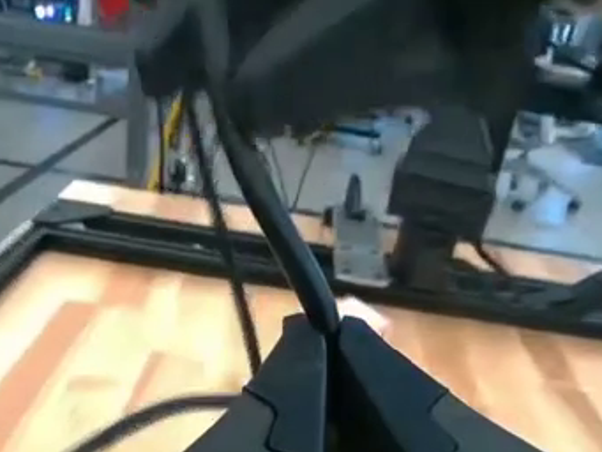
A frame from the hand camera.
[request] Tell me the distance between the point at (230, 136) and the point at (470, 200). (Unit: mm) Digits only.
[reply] 431
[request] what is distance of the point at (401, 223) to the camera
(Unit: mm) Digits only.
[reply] 541
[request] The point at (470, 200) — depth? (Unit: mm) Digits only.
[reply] 499
